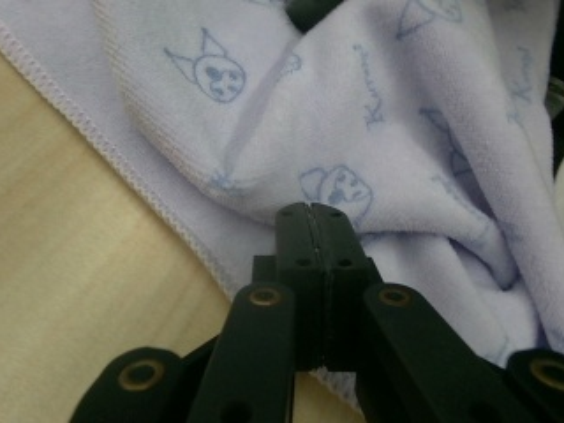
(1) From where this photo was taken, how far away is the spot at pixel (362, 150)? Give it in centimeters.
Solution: 11.9 cm
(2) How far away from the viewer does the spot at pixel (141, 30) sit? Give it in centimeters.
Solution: 9.6 cm
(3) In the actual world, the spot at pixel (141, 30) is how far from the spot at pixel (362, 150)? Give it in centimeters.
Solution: 7.0 cm
